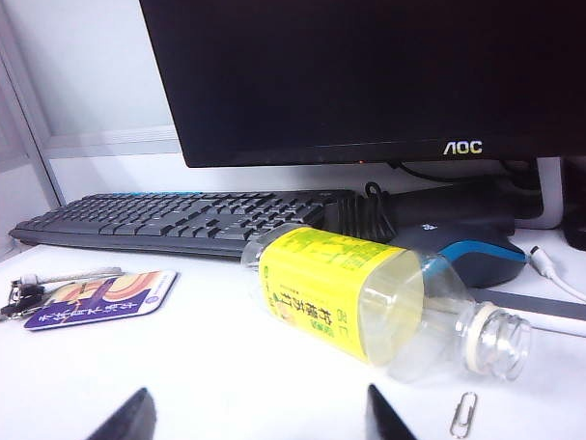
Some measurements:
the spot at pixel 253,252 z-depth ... 29.3 cm
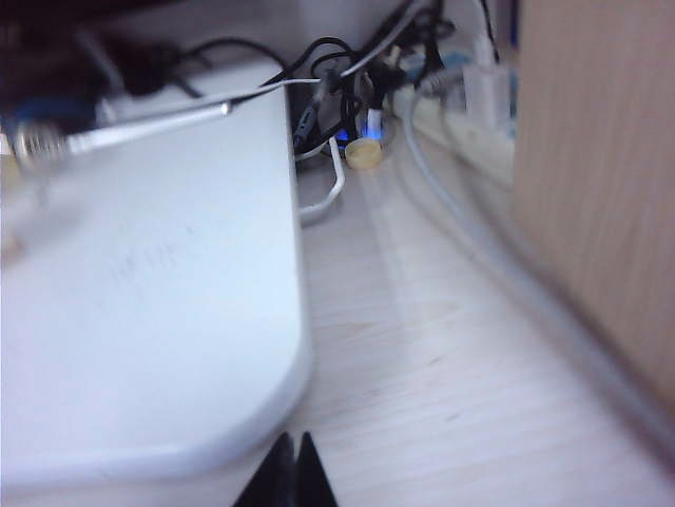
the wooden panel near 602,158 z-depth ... 21.3 cm
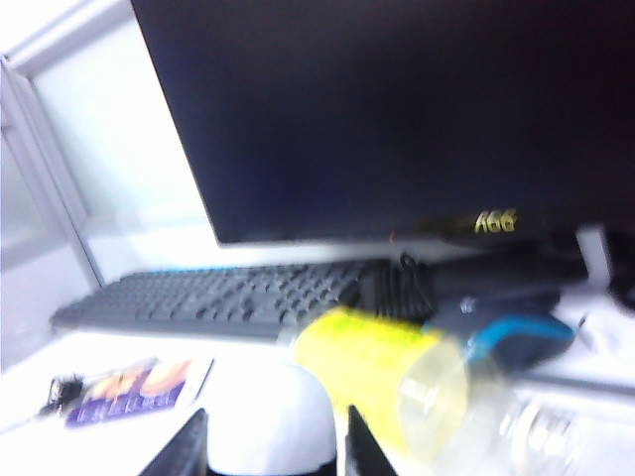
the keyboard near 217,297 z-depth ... 47.3 cm
